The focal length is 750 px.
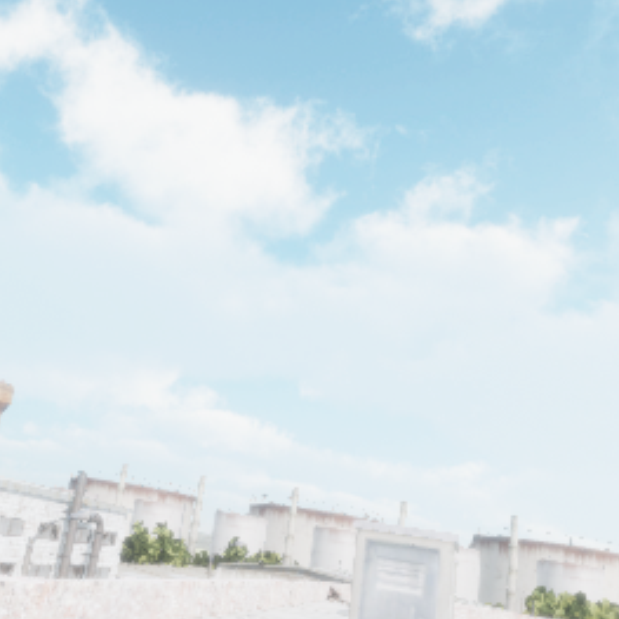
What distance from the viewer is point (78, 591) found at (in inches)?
437

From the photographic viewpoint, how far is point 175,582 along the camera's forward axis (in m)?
15.1

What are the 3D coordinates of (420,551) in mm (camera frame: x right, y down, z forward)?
(1507, 3515, 10948)

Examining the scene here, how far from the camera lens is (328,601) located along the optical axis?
32.8 m

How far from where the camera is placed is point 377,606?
35.4 feet

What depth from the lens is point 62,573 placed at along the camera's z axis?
4596cm

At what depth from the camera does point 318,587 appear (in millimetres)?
30187

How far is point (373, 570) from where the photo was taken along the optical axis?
11.0 metres

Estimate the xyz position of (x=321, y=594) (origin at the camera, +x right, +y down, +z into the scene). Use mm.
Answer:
(286, 12234, 31976)

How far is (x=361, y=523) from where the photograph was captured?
36.5 feet

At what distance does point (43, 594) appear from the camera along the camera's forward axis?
9737mm
